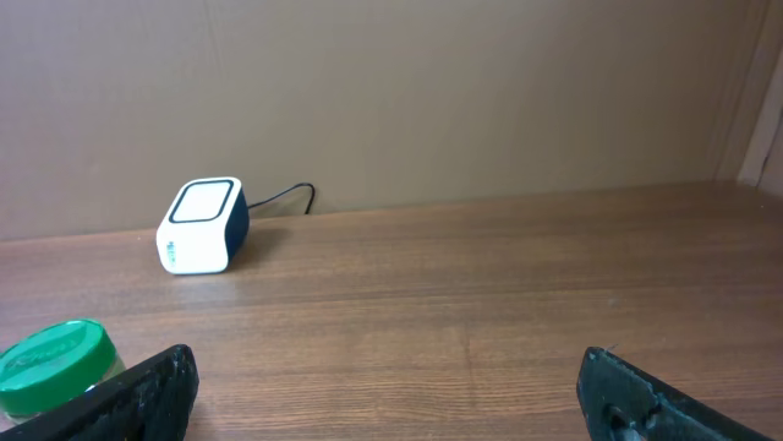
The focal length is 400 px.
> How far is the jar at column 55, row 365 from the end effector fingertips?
Straight-line range from the fingertips to the jar at column 55, row 365: 0.268 metres.
